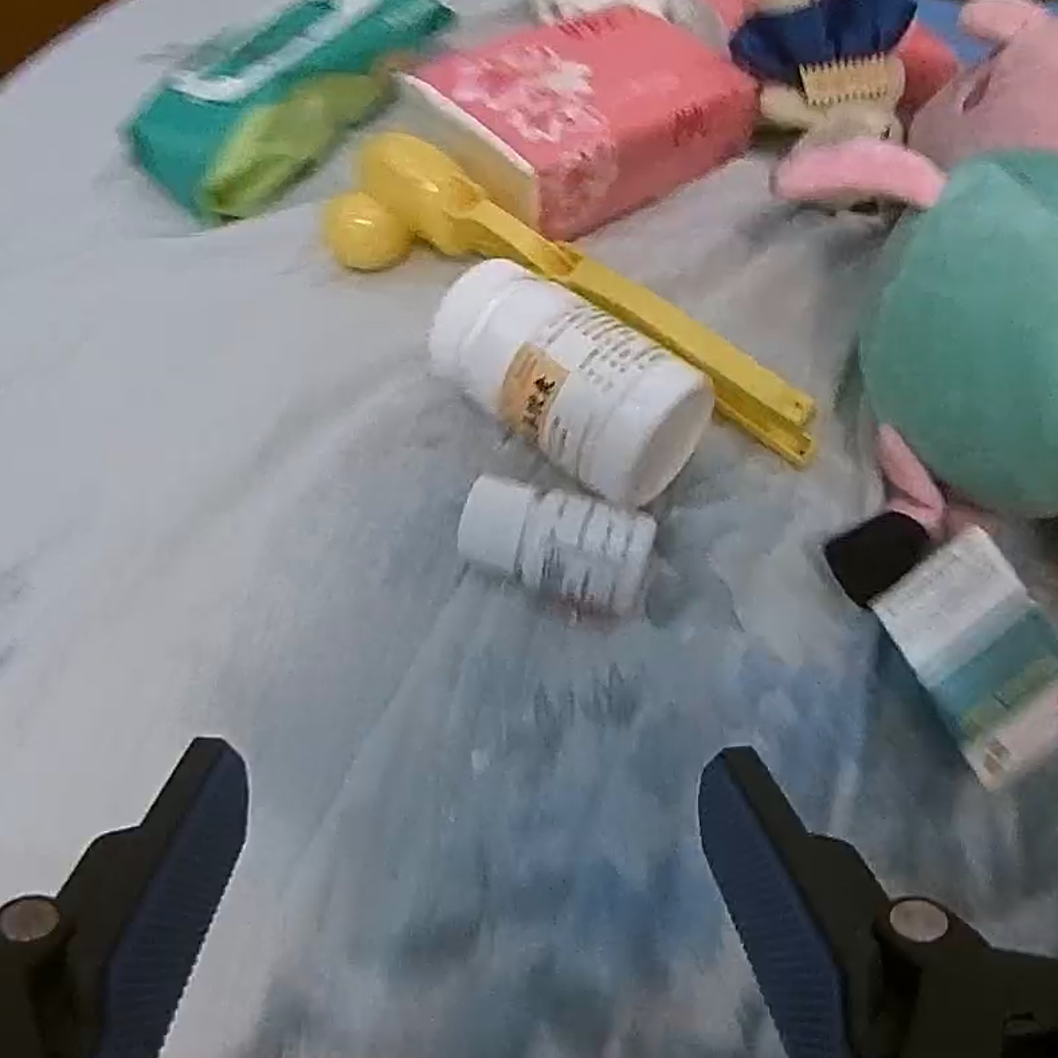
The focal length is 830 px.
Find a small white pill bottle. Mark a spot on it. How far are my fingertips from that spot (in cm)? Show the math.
Where the fingertips would meet: at (462, 757), depth ≈ 13.1 cm
Small white pill bottle: at (556, 537), depth ≈ 21.2 cm
Forward = object depth - fingertip depth = 21.2 - 13.1 = 8.1 cm
Right of the fingertips ≈ 2.4 cm
Down from the fingertips ≈ -3.6 cm
Straight-line distance = sqrt(forward^2 + right^2 + down^2) = sqrt(8.1^2 + 2.4^2 + (-3.6)^2) = 9.2 cm
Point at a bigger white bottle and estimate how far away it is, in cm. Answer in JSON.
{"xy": [576, 380], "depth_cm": 21.2}
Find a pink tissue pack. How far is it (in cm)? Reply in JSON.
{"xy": [590, 105], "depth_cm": 26.1}
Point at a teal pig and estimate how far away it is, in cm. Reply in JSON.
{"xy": [1006, 333], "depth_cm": 17.4}
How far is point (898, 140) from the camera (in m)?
0.25
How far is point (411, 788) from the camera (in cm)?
20.6
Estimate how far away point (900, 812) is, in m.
0.19
